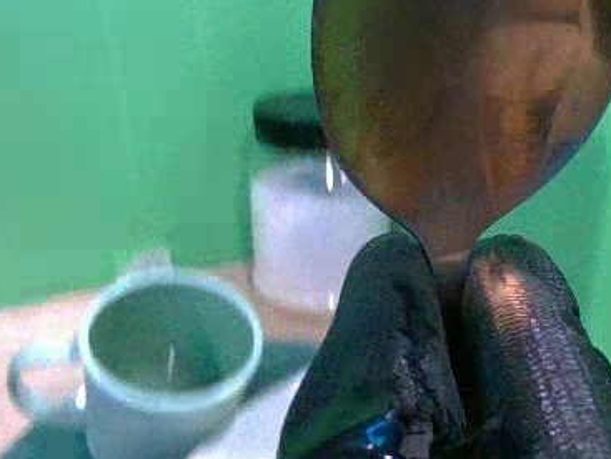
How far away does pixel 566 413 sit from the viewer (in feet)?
0.194

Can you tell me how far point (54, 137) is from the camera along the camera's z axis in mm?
467

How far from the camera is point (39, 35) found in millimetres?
443

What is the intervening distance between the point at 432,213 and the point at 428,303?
0.71 inches

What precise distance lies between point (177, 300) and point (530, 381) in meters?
0.281

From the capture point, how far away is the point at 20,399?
1.056ft

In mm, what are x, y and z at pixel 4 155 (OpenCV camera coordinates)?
(-194, -49, 464)

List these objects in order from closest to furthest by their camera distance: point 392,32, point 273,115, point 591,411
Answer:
point 591,411 < point 392,32 < point 273,115

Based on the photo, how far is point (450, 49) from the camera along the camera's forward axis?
82 millimetres

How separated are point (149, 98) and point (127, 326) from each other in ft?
0.658

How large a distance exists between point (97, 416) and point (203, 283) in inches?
2.97

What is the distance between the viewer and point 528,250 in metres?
0.087

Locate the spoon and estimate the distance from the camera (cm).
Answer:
(486, 9), 8.0 cm

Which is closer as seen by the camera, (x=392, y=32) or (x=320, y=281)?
(x=392, y=32)

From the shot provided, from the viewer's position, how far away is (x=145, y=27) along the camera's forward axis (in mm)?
456

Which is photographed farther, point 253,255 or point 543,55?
point 253,255

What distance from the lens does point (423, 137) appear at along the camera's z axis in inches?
3.39

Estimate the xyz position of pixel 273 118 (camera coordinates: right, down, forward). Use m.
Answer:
(-0.020, -0.072, 0.442)
